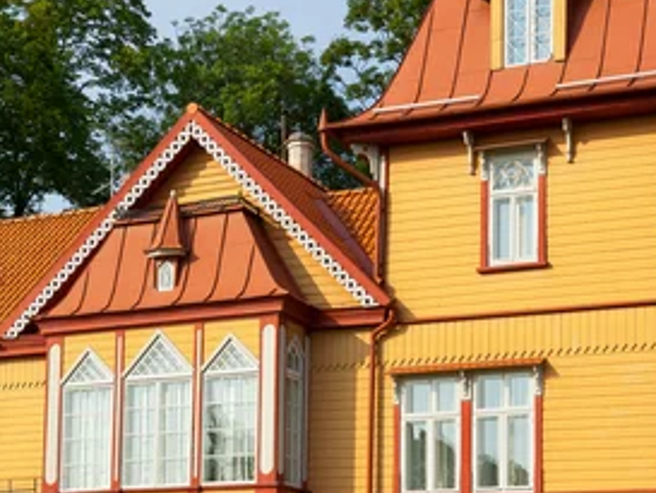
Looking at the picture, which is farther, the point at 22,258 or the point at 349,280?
the point at 22,258

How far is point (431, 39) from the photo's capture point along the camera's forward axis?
1027 inches

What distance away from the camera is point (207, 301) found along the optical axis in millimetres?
25210

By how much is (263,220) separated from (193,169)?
5.22 feet

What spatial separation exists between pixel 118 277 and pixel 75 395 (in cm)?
189

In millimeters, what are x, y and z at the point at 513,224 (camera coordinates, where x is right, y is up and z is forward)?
(2601, 303, 24622)

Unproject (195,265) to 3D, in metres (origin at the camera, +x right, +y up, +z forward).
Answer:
(-1.94, -0.28, 25.77)

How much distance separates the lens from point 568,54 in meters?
24.8

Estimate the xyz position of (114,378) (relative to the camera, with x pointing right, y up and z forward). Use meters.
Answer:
(-3.17, -1.96, 25.91)

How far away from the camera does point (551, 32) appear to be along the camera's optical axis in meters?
25.0

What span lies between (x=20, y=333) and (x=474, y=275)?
7.63m

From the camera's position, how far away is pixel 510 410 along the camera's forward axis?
2410 centimetres

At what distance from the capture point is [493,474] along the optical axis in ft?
78.9

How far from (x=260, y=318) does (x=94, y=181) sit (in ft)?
77.3

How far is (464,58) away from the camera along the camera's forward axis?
2563 cm

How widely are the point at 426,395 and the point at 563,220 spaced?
3.17 meters

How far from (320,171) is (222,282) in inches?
884

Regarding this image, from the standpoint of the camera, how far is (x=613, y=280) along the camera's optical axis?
23676 millimetres

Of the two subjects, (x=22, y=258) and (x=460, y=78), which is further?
(x=22, y=258)

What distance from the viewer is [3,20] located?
42.3 meters
